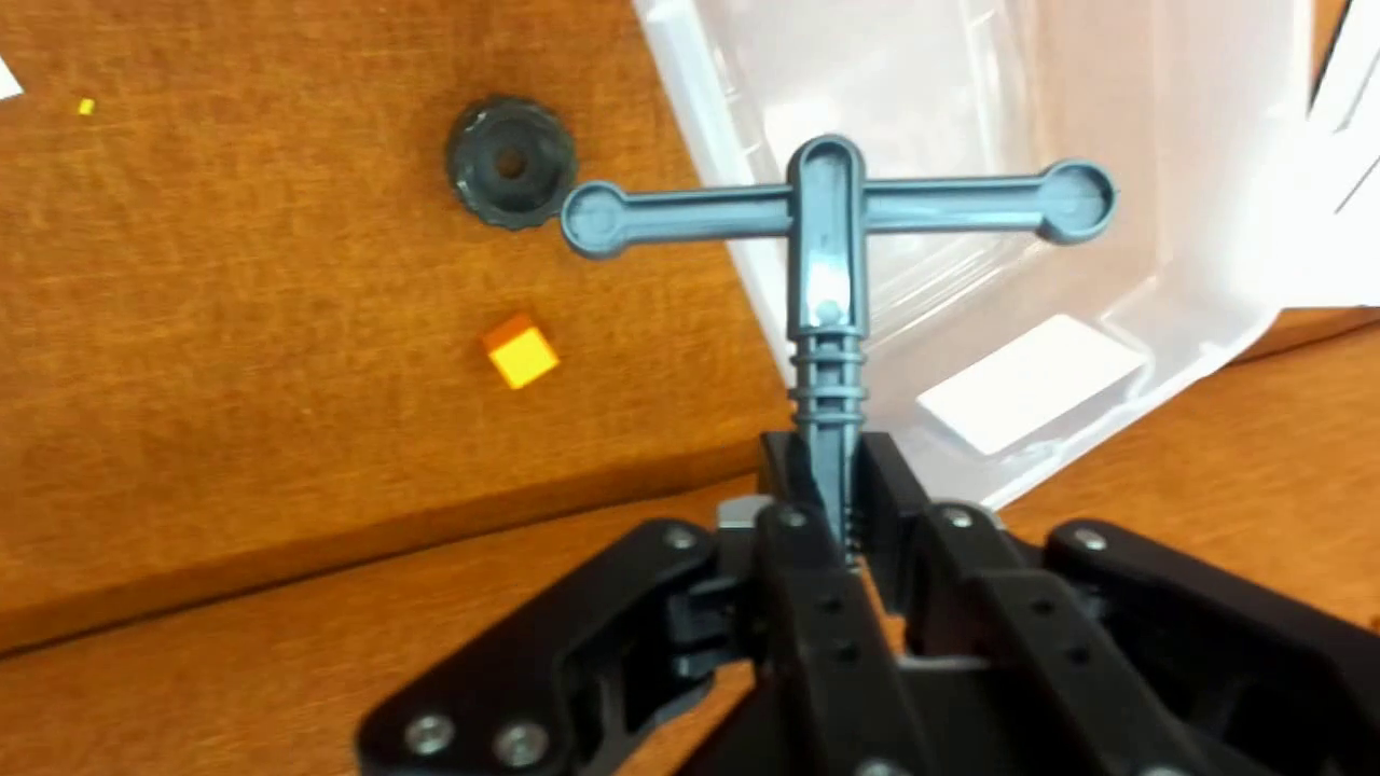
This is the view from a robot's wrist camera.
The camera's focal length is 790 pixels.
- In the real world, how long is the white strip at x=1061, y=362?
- 11.4 cm.
